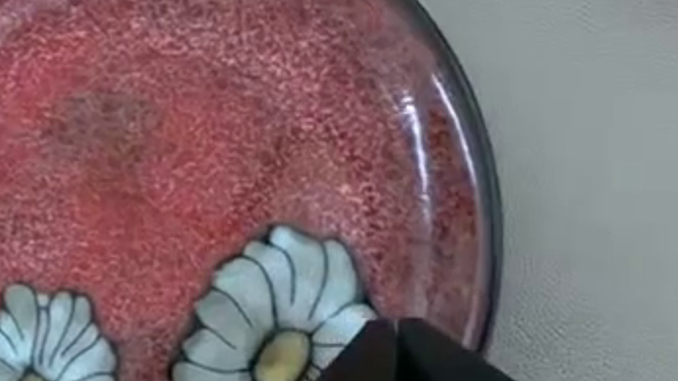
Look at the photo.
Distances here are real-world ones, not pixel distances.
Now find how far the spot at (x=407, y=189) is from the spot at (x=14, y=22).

136 millimeters

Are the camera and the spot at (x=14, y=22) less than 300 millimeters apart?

yes

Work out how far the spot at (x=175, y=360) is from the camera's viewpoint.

185 millimeters

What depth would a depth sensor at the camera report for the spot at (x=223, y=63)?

197 millimeters

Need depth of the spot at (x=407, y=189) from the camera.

180 millimeters

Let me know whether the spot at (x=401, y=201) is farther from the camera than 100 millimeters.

yes

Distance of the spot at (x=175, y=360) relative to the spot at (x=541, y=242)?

114 millimeters

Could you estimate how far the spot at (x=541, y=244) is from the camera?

188 millimeters

